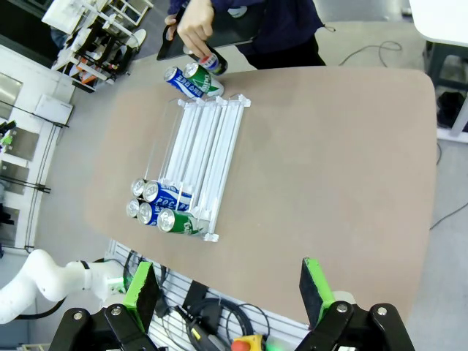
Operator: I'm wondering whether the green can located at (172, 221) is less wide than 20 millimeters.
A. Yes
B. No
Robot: B
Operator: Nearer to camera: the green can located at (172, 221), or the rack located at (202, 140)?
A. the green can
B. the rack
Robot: A
